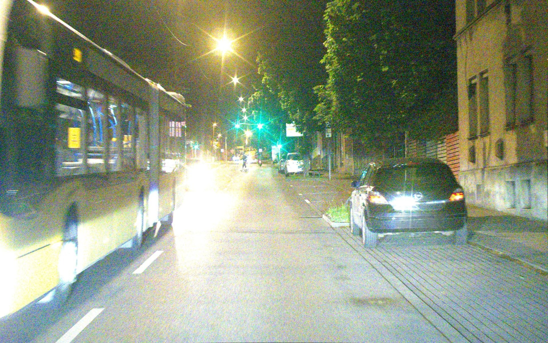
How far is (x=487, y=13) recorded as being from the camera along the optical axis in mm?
25373

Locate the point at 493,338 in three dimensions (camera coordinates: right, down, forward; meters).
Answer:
(1.92, 1.47, 8.49)

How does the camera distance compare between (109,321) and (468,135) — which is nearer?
(109,321)

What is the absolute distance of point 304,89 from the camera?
53.4 metres

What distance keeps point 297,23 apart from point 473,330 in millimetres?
46272

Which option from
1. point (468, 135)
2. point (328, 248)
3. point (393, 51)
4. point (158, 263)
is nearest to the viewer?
point (158, 263)

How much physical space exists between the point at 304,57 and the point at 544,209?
127ft

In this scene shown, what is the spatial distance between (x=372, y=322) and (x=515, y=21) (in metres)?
14.9

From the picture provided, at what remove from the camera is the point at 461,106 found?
29053 millimetres

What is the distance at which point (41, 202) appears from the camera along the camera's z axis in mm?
8041

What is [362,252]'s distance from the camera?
15.8 metres

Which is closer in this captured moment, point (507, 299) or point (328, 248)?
point (507, 299)

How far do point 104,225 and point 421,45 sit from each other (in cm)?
1221

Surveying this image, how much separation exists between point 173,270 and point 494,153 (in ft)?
43.8

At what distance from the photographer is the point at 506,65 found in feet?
76.5

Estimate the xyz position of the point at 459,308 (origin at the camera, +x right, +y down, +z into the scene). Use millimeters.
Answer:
(1916, 1428, 9992)

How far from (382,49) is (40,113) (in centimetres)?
1475

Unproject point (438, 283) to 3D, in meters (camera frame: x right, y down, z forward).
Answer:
(2.03, 1.40, 11.90)

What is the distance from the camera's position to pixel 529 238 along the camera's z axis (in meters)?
16.8

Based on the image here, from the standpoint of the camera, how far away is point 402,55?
21.7m

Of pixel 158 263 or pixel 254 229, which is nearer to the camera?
pixel 158 263

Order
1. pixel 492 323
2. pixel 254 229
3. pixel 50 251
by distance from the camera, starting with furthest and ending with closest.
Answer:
1. pixel 254 229
2. pixel 492 323
3. pixel 50 251

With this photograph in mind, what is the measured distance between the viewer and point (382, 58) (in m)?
21.7
